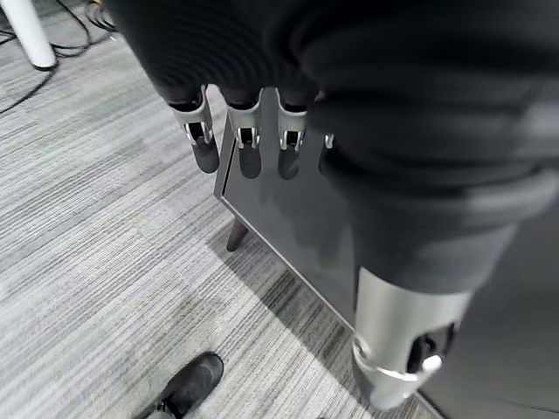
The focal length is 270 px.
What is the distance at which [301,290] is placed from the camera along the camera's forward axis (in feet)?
2.14

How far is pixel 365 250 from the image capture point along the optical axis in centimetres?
7.0

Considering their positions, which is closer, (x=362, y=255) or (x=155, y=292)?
(x=362, y=255)

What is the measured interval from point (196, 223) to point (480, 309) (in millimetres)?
561

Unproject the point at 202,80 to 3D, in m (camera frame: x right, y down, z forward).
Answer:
(-0.022, -0.038, 0.070)

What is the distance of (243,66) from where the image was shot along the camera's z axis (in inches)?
2.44

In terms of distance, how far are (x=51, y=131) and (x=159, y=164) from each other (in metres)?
0.25

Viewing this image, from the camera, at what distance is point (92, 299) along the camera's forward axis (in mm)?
527

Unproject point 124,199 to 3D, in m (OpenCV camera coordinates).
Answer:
(-0.365, -0.063, 0.616)

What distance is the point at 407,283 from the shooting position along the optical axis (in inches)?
2.60

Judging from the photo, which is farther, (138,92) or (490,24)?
(138,92)

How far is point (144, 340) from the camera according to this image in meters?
0.53

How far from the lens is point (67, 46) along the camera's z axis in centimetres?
72.5

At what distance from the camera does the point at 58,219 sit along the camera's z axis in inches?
22.19

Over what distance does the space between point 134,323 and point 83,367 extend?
0.10m

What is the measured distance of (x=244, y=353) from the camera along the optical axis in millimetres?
564

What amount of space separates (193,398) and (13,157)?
0.64 m

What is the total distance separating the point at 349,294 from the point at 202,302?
35.0cm

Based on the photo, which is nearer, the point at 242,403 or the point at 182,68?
the point at 182,68

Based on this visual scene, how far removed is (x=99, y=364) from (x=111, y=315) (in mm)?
85

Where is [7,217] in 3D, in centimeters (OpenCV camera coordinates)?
(-55.8, -1.9, 53.8)

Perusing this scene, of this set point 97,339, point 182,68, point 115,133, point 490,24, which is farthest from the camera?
point 115,133

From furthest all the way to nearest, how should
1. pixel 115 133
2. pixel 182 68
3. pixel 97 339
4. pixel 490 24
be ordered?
1. pixel 115 133
2. pixel 97 339
3. pixel 182 68
4. pixel 490 24
